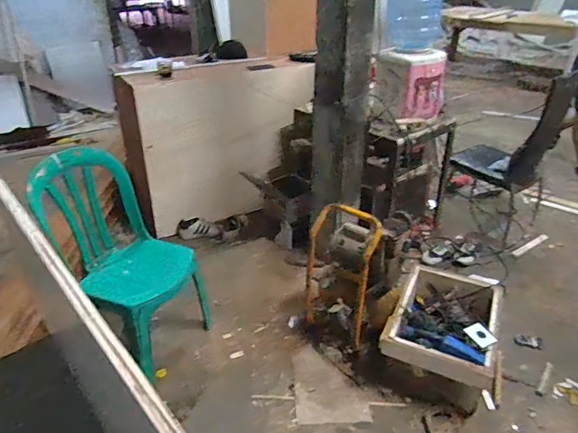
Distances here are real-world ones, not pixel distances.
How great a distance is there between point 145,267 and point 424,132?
135.4 centimetres

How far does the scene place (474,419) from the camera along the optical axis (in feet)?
5.080

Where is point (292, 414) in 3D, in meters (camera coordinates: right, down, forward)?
(0.013, 0.705, 1.620)

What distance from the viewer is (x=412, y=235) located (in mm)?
2313

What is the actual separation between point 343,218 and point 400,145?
19.56 inches

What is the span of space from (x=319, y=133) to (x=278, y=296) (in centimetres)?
78.3

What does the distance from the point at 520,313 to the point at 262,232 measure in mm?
1325

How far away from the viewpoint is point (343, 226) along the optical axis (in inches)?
69.94

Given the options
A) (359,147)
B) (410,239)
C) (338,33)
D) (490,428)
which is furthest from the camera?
(410,239)

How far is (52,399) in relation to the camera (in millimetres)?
738

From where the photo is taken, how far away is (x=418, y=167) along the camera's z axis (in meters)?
2.246

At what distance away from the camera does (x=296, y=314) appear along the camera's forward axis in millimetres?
1968

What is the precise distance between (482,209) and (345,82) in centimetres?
130.4

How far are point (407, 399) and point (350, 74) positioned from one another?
1.282 meters

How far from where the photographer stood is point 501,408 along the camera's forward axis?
1573 millimetres

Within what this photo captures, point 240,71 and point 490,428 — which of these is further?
point 240,71

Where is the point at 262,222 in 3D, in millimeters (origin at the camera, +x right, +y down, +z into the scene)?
(-141, 30, 2418)

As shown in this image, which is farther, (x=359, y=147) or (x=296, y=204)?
(x=296, y=204)

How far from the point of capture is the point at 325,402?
5.410 ft

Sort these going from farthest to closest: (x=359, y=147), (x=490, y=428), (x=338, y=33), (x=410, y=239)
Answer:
(x=410, y=239), (x=359, y=147), (x=338, y=33), (x=490, y=428)

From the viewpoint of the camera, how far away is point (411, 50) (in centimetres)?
208.2

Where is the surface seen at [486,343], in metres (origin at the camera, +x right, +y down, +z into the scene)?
(0.665, 0.425, 1.521)

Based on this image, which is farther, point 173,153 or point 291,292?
point 173,153
